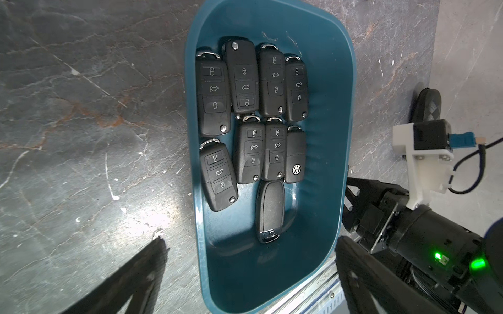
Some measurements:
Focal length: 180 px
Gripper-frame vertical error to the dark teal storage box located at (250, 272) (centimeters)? 11.5 centimeters down
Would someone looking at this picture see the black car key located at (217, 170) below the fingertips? no
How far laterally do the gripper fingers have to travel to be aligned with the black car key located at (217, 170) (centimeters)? 3.2 centimeters to the left
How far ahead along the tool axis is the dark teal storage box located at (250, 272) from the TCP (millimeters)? approximately 57 millimeters
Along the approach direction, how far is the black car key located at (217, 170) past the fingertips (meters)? approximately 0.082 meters
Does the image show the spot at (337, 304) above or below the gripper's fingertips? below
